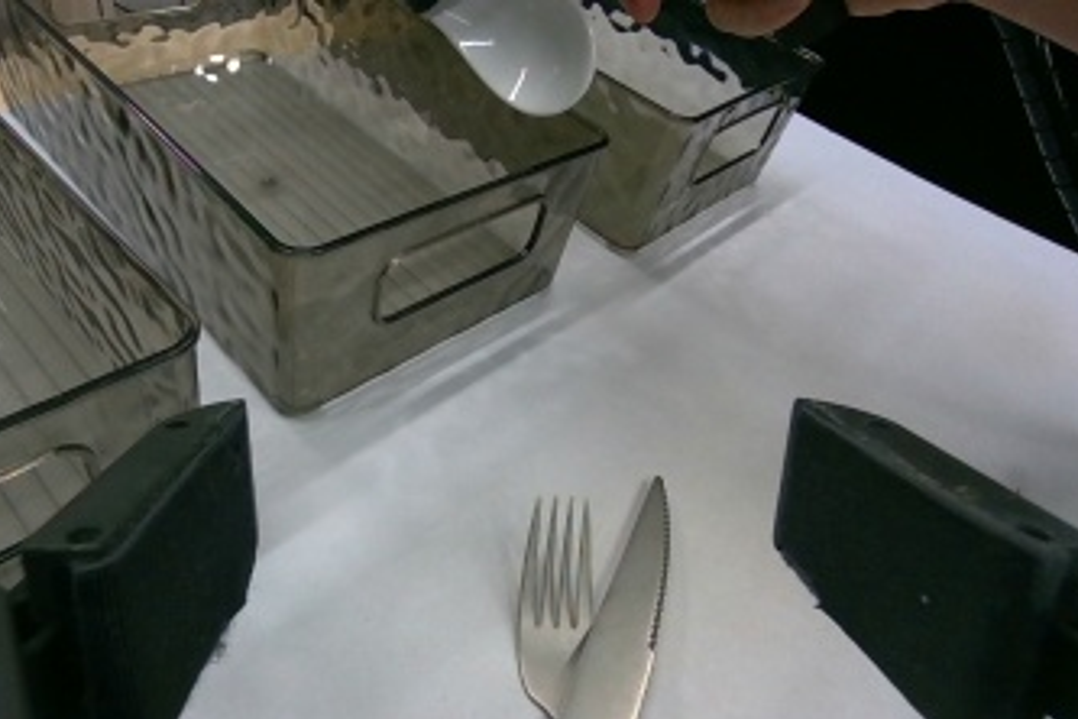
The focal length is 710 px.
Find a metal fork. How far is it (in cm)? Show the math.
Location: (555, 607)
Endpoints: (556, 500), (556, 714)
Apparent size = 714 - 500 = 214 px
Real size: about 7.1 cm
Distance from the camera = focal length * real size / apparent size = 710 * 7.1 / 214 = 23.6 cm
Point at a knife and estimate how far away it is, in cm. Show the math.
Location: (606, 681)
Endpoints: (593, 624), (654, 645)
Apparent size = sqrt((654 - 593)^2 + (645 - 624)^2) = 65 px
Real size: about 1.9 cm
Distance from the camera = focal length * real size / apparent size = 710 * 1.9 / 65 = 20.8 cm
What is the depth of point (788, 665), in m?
0.23
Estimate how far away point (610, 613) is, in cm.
22.1
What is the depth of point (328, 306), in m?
0.22
